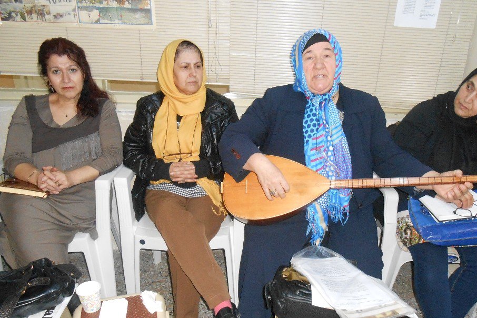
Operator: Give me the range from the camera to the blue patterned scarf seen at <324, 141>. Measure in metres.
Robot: 1.48 m
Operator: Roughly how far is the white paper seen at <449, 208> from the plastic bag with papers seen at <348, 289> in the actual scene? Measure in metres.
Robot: 0.59 m
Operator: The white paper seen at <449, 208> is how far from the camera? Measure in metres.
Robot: 1.45 m
